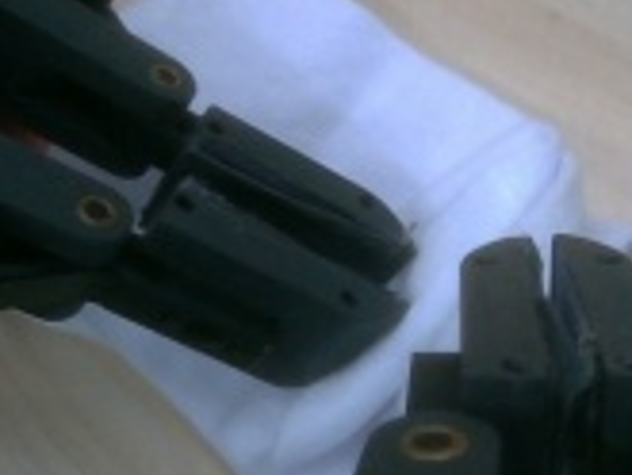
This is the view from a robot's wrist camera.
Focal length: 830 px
- What's the distance from my viewpoint to the spot at pixel (9, 469), in inches?
= 7.5
- What's the camera depth reading for the spot at pixel (411, 465), in inches?
= 2.5
- The spot at pixel (197, 293) is how far from the camera, in inches?
= 5.3
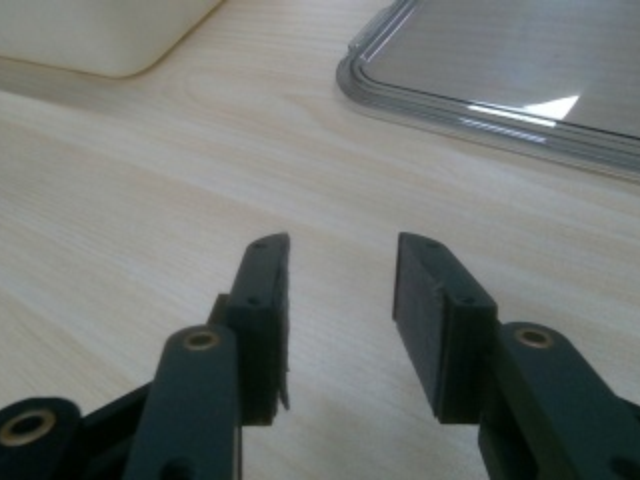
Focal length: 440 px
- What's the distance from my viewpoint to the spot at pixel (207, 189), in inches?
= 7.7
- What's the camera depth reading for the spot at pixel (517, 255), in inches?
= 5.9
- The spot at pixel (611, 239) is how far from the camera, in inches?
= 5.8
